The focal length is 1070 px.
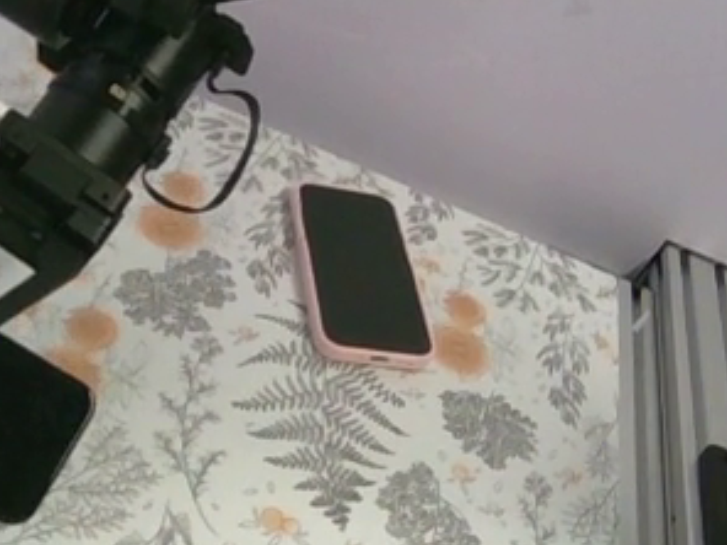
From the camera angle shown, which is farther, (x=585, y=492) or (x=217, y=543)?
(x=585, y=492)

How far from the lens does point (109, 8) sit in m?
0.47

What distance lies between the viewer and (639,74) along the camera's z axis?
77.2 cm

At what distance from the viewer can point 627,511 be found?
0.63 meters

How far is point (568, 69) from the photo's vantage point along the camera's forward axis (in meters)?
0.78

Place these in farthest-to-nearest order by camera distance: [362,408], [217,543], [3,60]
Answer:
[3,60]
[362,408]
[217,543]

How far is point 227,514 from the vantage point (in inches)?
20.55

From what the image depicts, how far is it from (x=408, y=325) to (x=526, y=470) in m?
0.11

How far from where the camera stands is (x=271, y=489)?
0.54 meters

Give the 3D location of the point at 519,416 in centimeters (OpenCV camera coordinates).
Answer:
(9.2, 8.6, 65.1)

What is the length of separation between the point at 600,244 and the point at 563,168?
3.01 inches

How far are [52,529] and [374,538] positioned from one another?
0.16 metres

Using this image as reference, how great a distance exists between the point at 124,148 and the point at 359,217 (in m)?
0.27

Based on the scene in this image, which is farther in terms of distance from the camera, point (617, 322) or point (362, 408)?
point (617, 322)

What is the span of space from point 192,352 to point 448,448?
15.5 centimetres

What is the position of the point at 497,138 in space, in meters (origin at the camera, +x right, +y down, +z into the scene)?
(0.100, -0.102, 0.819)

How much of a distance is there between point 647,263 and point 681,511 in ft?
0.87

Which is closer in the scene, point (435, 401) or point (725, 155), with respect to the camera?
point (435, 401)

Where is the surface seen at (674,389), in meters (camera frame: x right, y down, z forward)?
(0.204, 0.077, 0.724)

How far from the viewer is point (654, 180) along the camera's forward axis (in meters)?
0.82

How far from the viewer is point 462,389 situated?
0.65 m

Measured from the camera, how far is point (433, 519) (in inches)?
22.47

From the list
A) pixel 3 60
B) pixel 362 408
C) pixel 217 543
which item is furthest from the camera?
pixel 3 60
